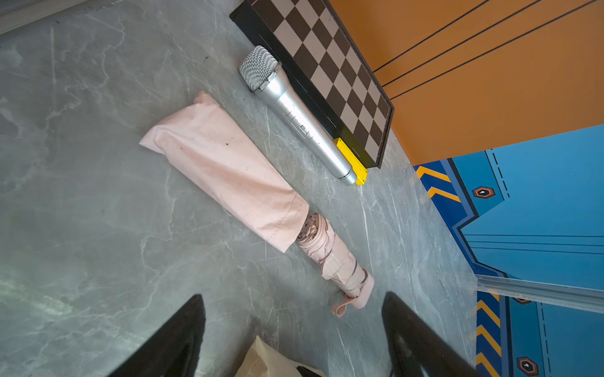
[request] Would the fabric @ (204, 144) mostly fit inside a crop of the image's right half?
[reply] no
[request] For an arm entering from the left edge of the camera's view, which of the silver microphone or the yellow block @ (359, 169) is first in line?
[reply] the silver microphone
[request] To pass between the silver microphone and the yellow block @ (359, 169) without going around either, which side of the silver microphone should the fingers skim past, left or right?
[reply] right
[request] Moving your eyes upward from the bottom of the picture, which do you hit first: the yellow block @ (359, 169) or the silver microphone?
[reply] the yellow block
